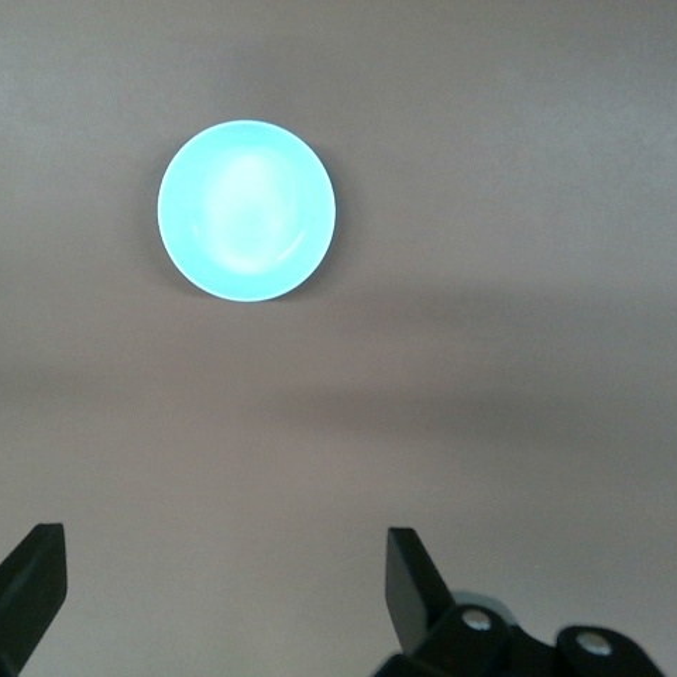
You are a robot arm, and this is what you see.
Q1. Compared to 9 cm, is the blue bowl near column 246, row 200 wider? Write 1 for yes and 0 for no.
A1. 1

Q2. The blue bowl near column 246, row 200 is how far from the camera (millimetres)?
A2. Close to 393 mm.

